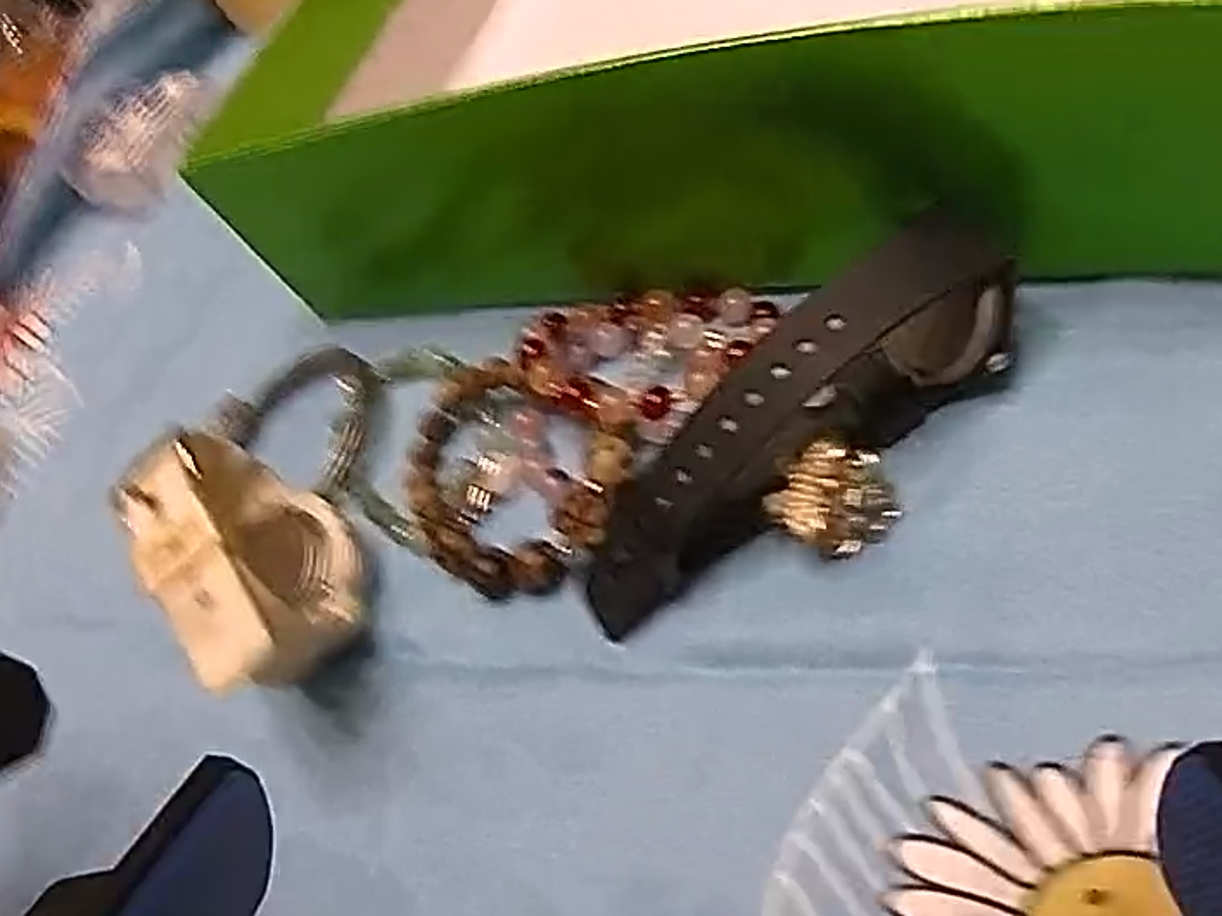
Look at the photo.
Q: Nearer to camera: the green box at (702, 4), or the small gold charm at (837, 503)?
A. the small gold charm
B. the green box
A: A
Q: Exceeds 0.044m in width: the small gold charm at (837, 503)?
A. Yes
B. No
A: B
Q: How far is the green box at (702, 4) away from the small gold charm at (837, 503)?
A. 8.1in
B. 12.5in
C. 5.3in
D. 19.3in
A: A
